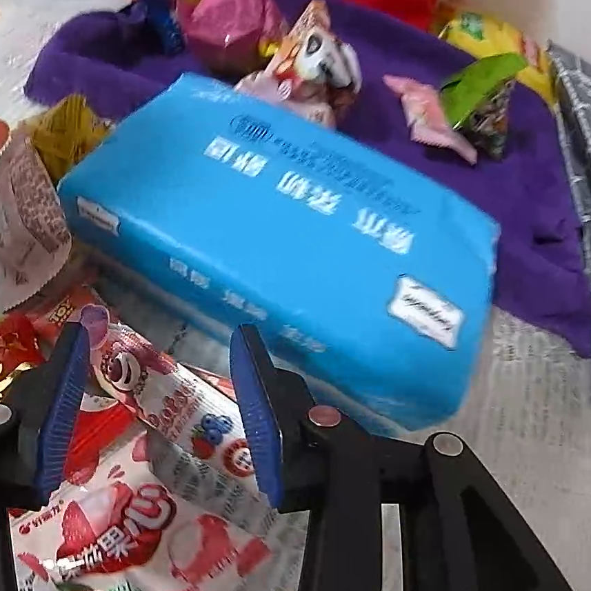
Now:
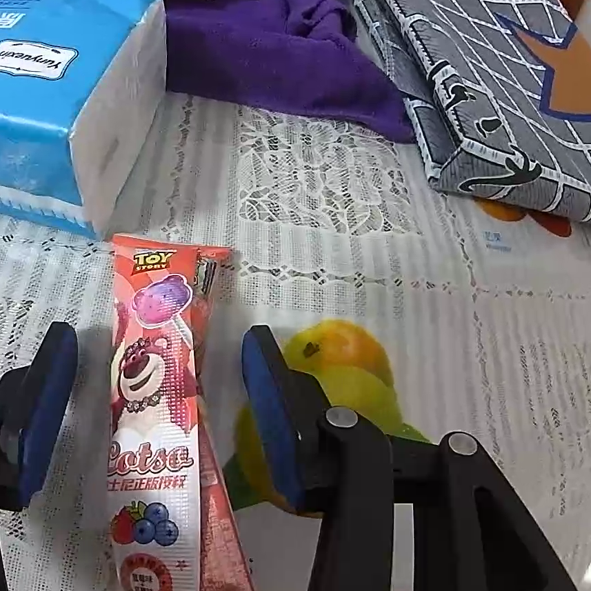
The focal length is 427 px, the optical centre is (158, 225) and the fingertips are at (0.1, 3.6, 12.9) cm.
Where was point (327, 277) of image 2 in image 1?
[519, 482]
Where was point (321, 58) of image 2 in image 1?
[563, 285]
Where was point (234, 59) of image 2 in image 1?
[508, 271]
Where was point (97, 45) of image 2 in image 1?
[471, 302]
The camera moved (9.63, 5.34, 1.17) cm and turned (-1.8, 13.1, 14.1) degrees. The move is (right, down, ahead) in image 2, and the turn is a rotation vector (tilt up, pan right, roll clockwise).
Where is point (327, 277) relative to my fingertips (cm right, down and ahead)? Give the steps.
Match in image 1: (519, 482)
Lens distortion: too large to triangulate
Estimated depth ≈ 13.8 cm
Right of the camera ≈ 5.8 cm
Down from the camera ≈ 1.8 cm
Offset = (right, down, depth) − fingertips = (5.8, 1.8, 13.8) − (0.1, 3.6, 12.9) = (5.7, -1.8, 0.9) cm
Would the fingertips close on that exact spot? no
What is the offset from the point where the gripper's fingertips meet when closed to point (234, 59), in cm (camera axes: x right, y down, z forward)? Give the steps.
Match in image 1: (508, 271)
Lens distortion: too large to triangulate
Estimated depth ≈ 17.5 cm
Right of the camera ≈ 3.3 cm
Down from the camera ≈ -7.3 cm
Offset = (right, down, depth) − fingertips = (3.3, -7.3, 17.5) − (0.1, 3.6, 12.9) = (3.2, -10.9, 4.6) cm
Would the fingertips close on that exact spot? no
